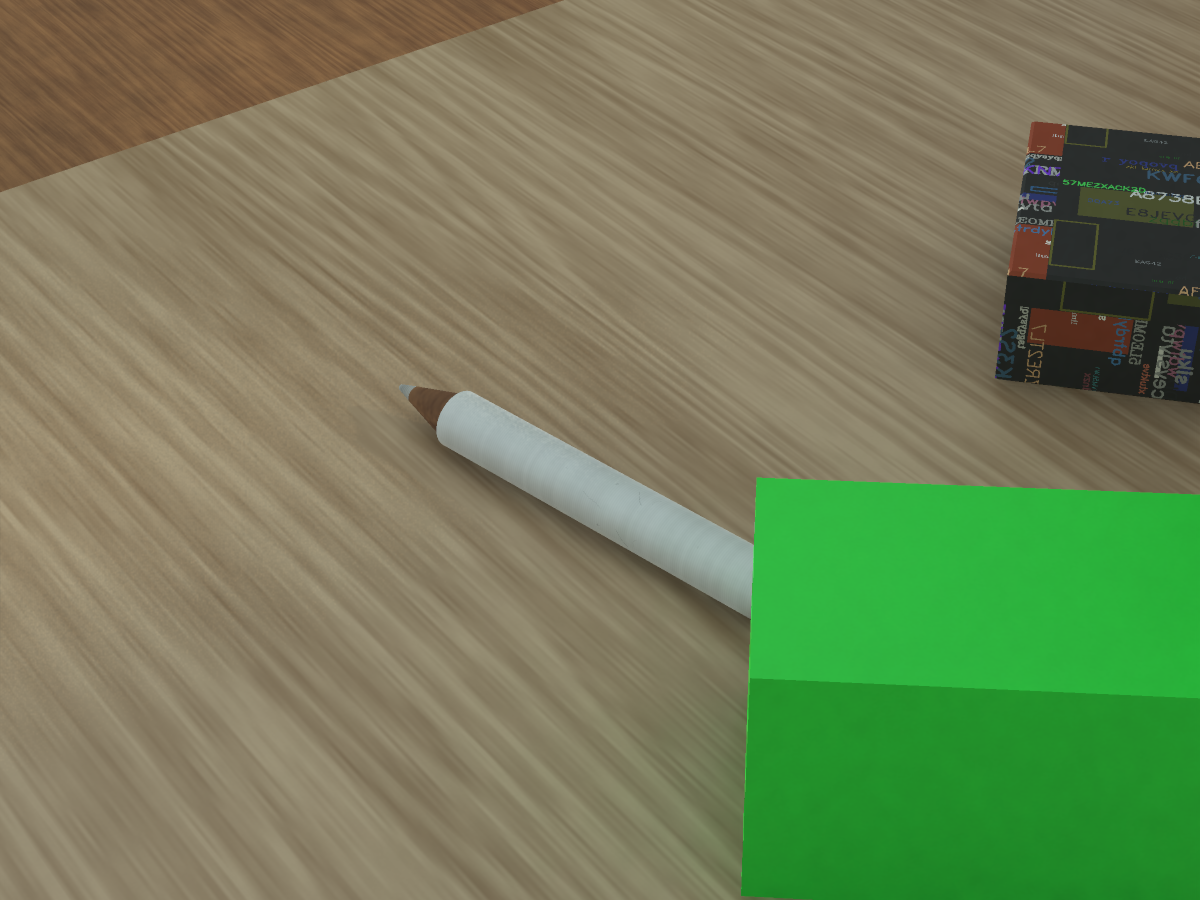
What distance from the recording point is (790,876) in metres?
0.373

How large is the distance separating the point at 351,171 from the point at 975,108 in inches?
6.78

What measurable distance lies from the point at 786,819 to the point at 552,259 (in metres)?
0.211

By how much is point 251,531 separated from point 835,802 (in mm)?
154

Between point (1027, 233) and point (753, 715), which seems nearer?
point (753, 715)

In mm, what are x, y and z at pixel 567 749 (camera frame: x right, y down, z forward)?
(-6, 56, 406)

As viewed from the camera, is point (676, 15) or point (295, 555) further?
point (676, 15)

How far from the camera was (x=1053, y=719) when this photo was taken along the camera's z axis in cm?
34.6

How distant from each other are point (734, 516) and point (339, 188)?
16.8 cm

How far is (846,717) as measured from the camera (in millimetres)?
349

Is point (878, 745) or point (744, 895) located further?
point (744, 895)

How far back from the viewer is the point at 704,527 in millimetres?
436

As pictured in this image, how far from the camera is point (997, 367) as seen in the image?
0.494 metres

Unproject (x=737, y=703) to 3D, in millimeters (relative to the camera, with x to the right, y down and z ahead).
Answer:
(26, 48, 415)

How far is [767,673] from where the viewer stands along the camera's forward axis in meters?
0.346

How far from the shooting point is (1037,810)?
1.176 feet

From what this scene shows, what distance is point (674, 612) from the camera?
0.435 meters
